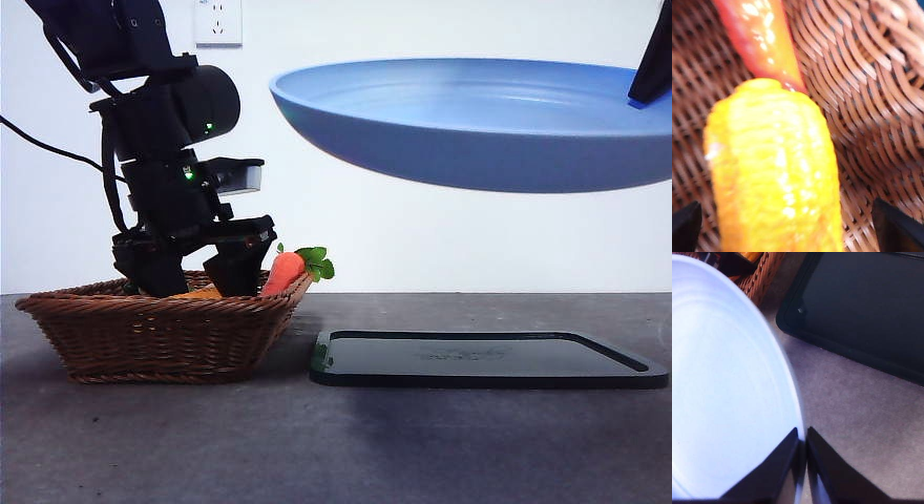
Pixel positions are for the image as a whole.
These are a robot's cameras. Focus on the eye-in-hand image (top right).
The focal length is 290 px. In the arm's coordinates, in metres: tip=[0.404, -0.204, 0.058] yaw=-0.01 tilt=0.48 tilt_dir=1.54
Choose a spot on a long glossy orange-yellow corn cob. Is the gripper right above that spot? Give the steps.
Long glossy orange-yellow corn cob: at (773, 196)
Where the gripper would land: (790, 207)
Offset right in the image ≈ -0.006 m
Offset up in the image ≈ 0.007 m
Image right, in the arm's axes = (cos(yaw), sin(yaw)) = (cos(-0.01), sin(-0.01)) = (1.000, -0.010)
Image up, in the arm's axes = (-sin(yaw), cos(yaw)) = (0.010, 1.000)
Move = offset right × image right + offset up × image up = -0.006 × (1.000, -0.010) + 0.007 × (0.010, 1.000) = (-0.006, 0.007) m
Goal = tip + move = (0.404, -0.204) + (-0.006, 0.007) = (0.398, -0.197) m
Distance to move = √((-0.006)² + 0.007²) = 0.009 m
Lined up (within 0.02 m)? 0.009 < 0.02, so yes
